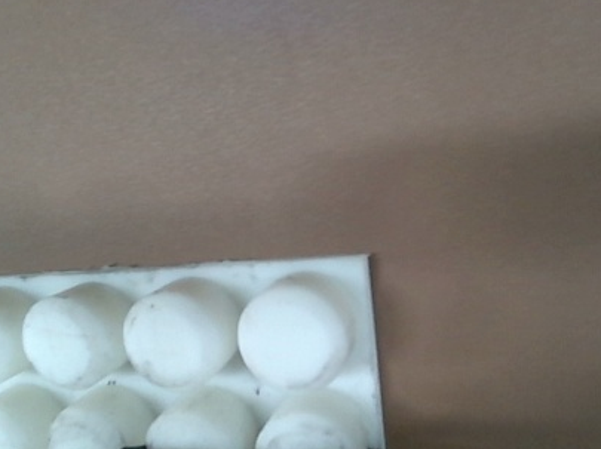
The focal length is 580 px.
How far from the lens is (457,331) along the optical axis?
0.485 ft

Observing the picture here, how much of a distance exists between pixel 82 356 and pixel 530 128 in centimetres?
12.5

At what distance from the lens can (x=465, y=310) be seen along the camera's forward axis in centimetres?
14.6

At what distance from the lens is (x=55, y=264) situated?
17.6 centimetres

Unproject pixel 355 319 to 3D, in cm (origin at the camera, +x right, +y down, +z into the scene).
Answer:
(1.4, 2.4, 14.3)

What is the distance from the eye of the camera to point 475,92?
0.455 feet

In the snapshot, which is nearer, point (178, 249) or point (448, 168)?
point (448, 168)

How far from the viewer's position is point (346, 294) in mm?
144

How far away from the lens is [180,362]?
137 millimetres

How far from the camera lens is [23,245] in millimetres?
178

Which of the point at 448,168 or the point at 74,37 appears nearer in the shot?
the point at 448,168

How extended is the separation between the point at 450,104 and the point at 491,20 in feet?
0.07

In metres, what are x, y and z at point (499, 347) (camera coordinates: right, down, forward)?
(0.051, 0.032, 0.146)

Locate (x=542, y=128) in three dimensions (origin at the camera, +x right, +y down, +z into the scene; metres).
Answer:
(0.057, -0.022, 0.136)

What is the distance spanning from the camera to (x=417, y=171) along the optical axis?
0.14 m

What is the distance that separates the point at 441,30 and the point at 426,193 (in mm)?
38

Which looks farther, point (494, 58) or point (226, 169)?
point (226, 169)

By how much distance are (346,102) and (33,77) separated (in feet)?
0.30

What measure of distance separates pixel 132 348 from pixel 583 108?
0.396ft

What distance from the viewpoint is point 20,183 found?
0.17 metres
